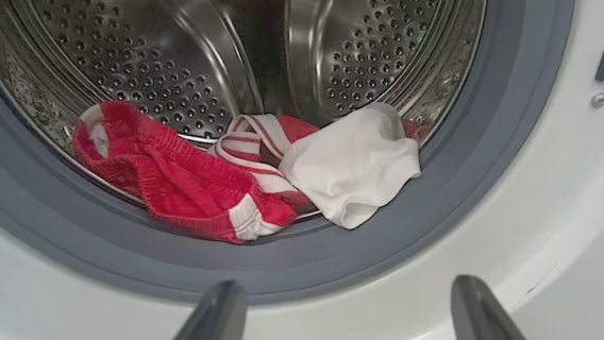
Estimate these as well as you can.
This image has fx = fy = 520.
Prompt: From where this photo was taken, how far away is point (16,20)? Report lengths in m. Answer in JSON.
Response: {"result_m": 0.595}

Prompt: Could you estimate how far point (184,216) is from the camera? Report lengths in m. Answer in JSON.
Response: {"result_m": 0.371}

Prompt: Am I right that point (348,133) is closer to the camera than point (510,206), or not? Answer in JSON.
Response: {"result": false}

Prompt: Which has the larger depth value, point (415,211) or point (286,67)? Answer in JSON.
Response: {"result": "point (286,67)"}

